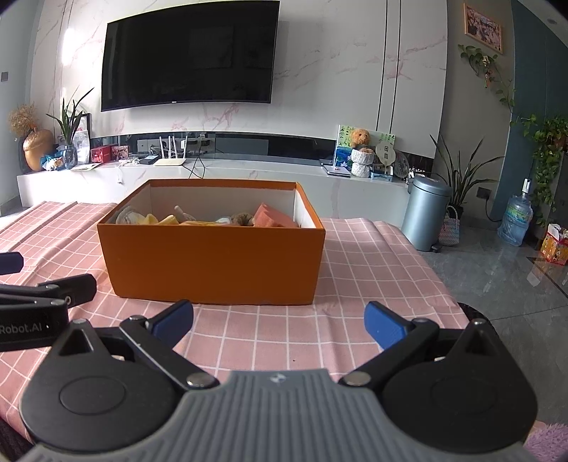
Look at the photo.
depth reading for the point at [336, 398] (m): 0.051
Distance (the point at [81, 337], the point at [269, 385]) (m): 0.070
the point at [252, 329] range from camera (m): 0.322
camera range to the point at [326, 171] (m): 1.572
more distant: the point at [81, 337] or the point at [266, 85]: point at [266, 85]
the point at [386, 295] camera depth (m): 0.400
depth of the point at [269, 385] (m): 0.055
